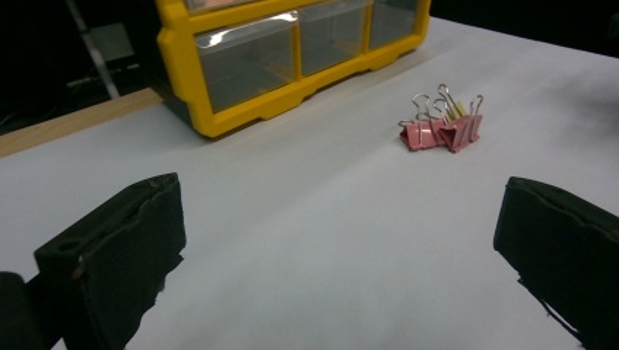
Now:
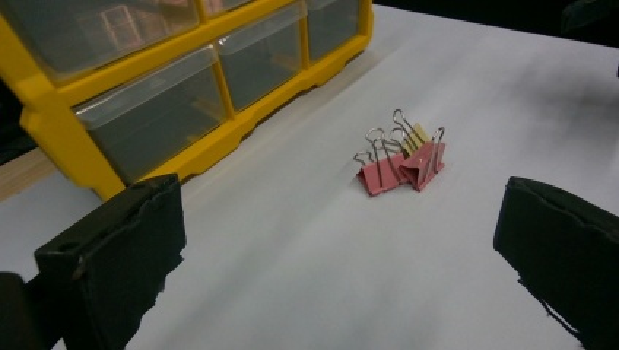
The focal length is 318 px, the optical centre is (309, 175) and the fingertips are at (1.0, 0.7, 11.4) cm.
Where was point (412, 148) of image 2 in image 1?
[452, 117]
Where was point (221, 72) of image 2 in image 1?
[298, 35]
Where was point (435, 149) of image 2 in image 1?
[472, 118]
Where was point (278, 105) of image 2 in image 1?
[336, 79]
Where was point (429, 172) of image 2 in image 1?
[465, 140]
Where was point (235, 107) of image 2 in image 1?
[302, 71]
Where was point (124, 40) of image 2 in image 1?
out of view
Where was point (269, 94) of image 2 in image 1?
[331, 67]
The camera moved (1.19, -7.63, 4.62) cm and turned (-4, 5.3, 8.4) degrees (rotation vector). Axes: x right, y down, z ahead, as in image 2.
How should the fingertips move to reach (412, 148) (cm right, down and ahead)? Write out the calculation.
In image 1: (452, 117)
Lens distortion: small
Without the rotation = (452, 117) rotated by (4, -5.3, -8.4) degrees = (409, 78)
Parallax in y = 78 - 148 = -70 px
Pixels from centre = 78 - 175 = -97 px
Depth = (focal length * move down - pixels from centre * move ahead) / parallax = (318 * (-7.63) - (-97) * 4.62) / (-70) = (-2426.34 - (-448.14)) / (-70) = -1978.2 / (-70) = 28.3 cm
Right of the camera = (x - centre x) * depth / focal length = (412 - 309) * 28.3 / 318 = 9.2 cm
Down from the camera = (y - centre y) * depth / focal length = (148 - 175) * 28.3 / 318 = -2.4 cm
From the fingertips = (right, down, depth) - fingertips = (9.2, -2.4, 28.3) - (1.0, 0.7, 11.4) = (8.2, -3.1, 16.9) cm
Would closing now pinch that exact spot? no
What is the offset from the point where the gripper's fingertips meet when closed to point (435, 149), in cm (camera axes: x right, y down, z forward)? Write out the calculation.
In image 1: (472, 118)
Lens distortion: small
Without the rotation = (472, 118) rotated by (4, -5.3, -8.4) degrees = (428, 77)
Parallax in y = 77 - 149 = -72 px
Pixels from centre = 77 - 175 = -98 px
Depth = (focal length * move down - pixels from centre * move ahead) / parallax = (318 * (-7.63) - (-98) * 4.62) / (-72) = (-2426.34 - (-452.76)) / (-72) = -1973.58 / (-72) = 27.4 cm
Right of the camera = (x - centre x) * depth / focal length = (435 - 309) * 27.4 / 318 = 10.9 cm
Down from the camera = (y - centre y) * depth / focal length = (149 - 175) * 27.4 / 318 = -2.2 cm
From the fingertips = (right, down, depth) - fingertips = (10.9, -2.2, 27.4) - (1.0, 0.7, 11.4) = (9.9, -2.9, 16.0) cm
Would closing now pinch that exact spot? no
